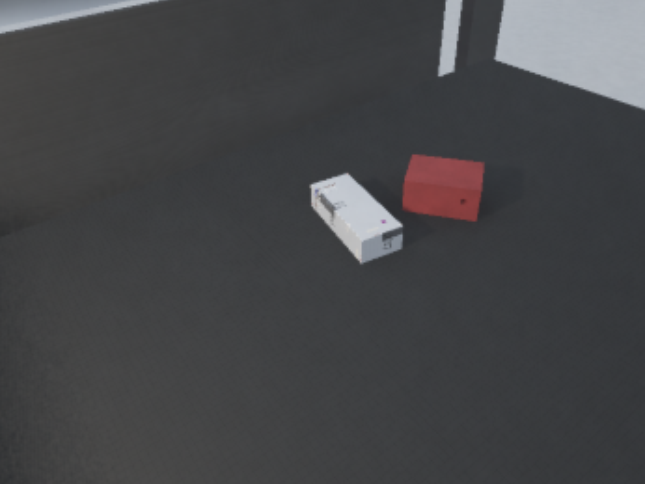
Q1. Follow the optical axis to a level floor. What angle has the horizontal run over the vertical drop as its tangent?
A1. Roughly 50°

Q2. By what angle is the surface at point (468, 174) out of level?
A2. Roughly 0°

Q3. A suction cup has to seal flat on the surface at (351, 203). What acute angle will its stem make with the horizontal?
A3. Roughly 90°

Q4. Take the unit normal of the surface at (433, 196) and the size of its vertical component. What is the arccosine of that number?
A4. Roughly 90°

